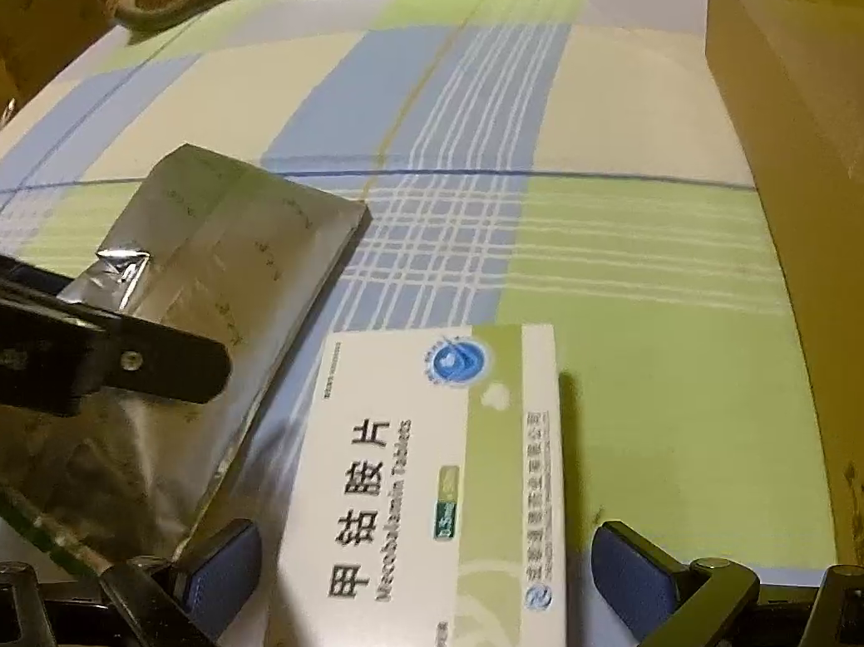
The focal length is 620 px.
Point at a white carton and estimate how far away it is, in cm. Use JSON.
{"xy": [420, 584], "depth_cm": 14.3}
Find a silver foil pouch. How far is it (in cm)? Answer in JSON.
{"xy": [226, 250], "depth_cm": 21.1}
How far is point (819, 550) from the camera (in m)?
0.151
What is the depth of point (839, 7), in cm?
11.8
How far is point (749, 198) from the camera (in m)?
0.241
